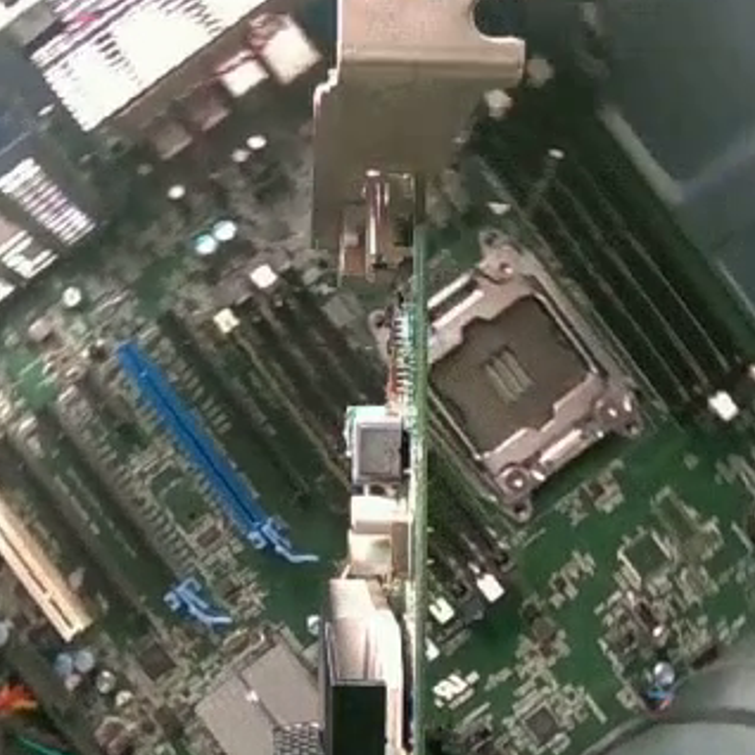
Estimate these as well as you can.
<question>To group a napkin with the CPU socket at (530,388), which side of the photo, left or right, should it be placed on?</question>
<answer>right</answer>
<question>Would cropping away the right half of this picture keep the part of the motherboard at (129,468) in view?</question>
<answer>yes</answer>
